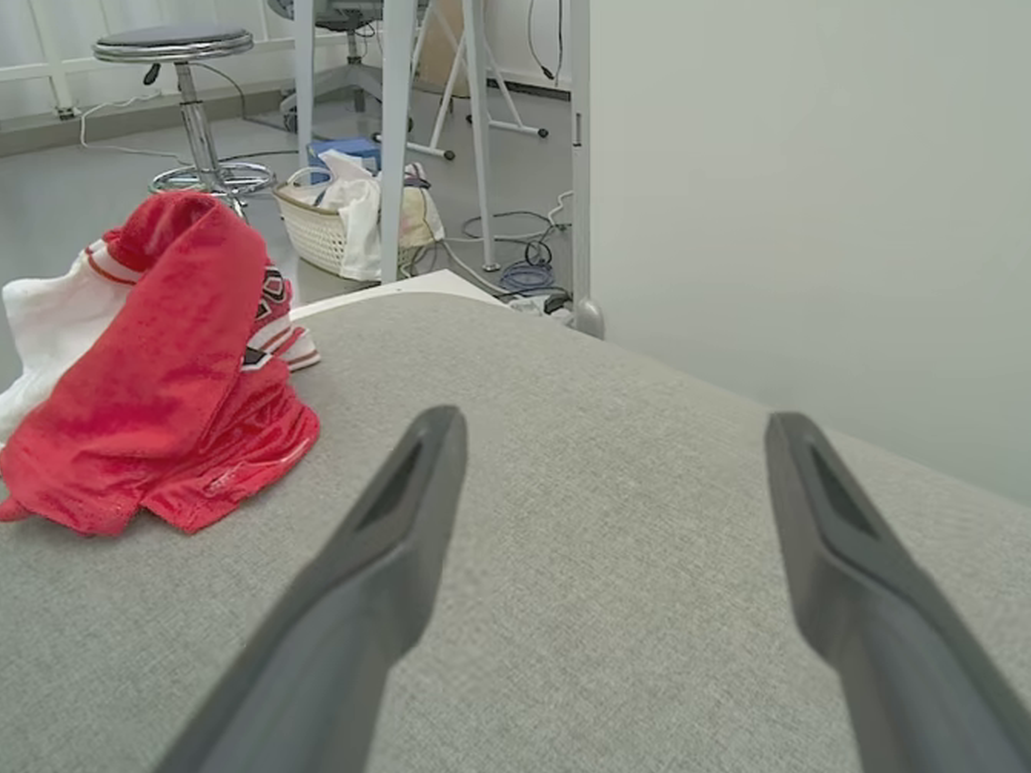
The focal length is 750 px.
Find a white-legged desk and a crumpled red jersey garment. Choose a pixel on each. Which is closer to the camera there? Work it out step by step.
White-legged desk: at (398, 42), depth ≈ 117.8 cm
Crumpled red jersey garment: at (146, 426), depth ≈ 37.1 cm
Depths: 37.1 < 117.8
Closer to the camera: crumpled red jersey garment
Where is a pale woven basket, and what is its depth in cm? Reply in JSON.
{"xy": [323, 242], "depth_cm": 155.7}
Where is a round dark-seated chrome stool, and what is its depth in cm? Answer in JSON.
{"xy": [180, 49], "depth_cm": 161.0}
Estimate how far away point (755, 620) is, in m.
0.311
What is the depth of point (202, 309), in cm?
36.3
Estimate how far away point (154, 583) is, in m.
0.339
